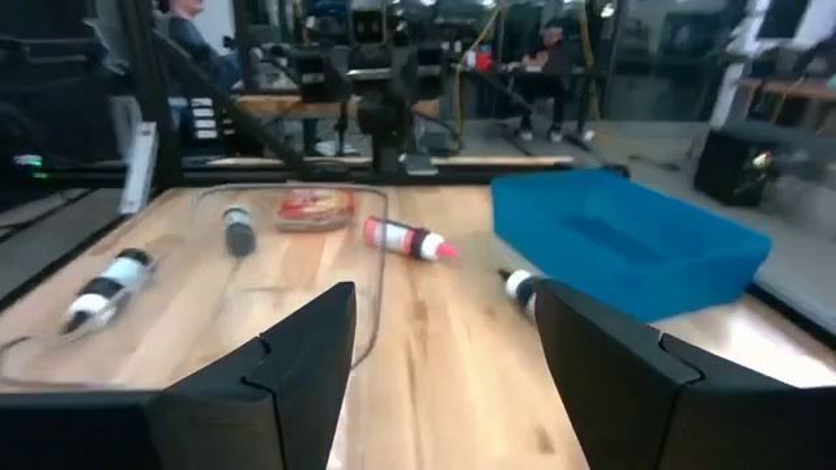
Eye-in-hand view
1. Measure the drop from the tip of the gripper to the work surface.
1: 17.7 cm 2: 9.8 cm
1: 17.7 cm
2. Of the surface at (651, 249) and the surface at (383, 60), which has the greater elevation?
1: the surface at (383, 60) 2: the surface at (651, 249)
1: the surface at (383, 60)
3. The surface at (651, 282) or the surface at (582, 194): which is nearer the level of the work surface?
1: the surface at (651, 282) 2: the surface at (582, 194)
2: the surface at (582, 194)
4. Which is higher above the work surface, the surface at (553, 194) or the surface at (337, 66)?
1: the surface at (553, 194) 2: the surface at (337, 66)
2: the surface at (337, 66)
